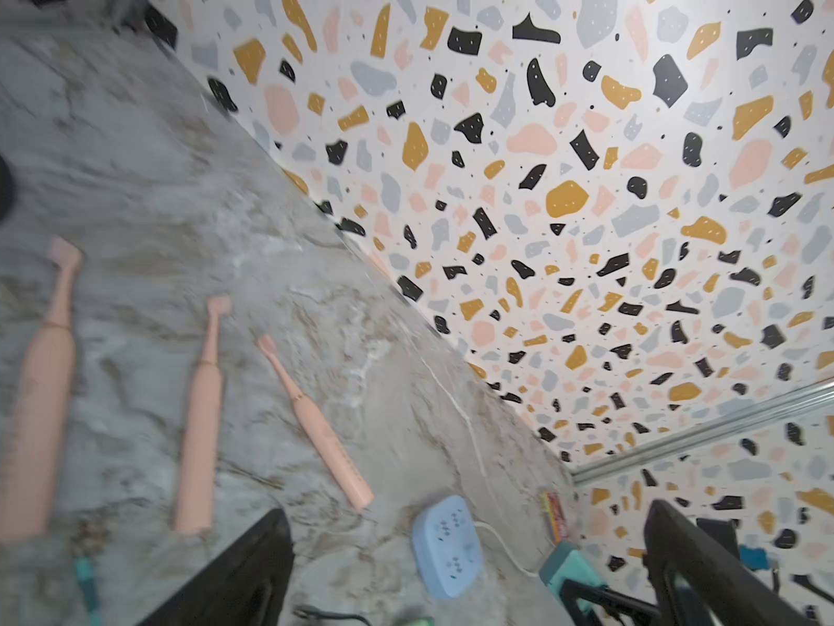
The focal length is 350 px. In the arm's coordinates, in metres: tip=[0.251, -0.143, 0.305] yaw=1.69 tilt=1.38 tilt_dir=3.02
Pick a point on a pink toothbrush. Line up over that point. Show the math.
Pink toothbrush: pixel (314, 422)
Where the gripper would land: below the image
Offset right in the image ~ 0.080 m
Offset up in the image ~ 0.173 m
Image right, in the arm's axes = (cos(yaw), sin(yaw)) = (cos(1.69), sin(1.69)) = (-0.119, 0.993)
Image up, in the arm's axes = (-sin(yaw), cos(yaw)) = (-0.993, -0.119)
Move = offset right * image right + offset up * image up = 0.080 * (-0.119, 0.993) + 0.173 * (-0.993, -0.119) = (-0.181, 0.059) m
New position = tip + move = (0.251, -0.143) + (-0.181, 0.059) = (0.070, -0.084) m
Distance to move = sqrt((-0.181)**2 + 0.059**2) = 0.190 m
Lined up before moving (within 0.02 m)? 0.190 >= 0.02, so no
